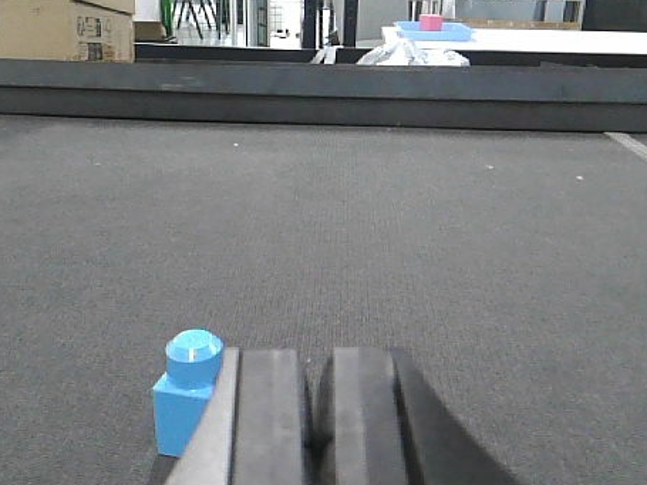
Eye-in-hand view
Camera-wise, the bright-blue studded plastic block at 186,391 or the dark grey woven conveyor belt at 499,249, which is closer? the bright-blue studded plastic block
Say which is more distant from the camera: pixel 596,416 or pixel 549,343. pixel 549,343
I want the one farther from the camera, pixel 499,431 or pixel 131,47. pixel 131,47
Out of pixel 407,373 and pixel 249,128, which one is the farther away? pixel 249,128
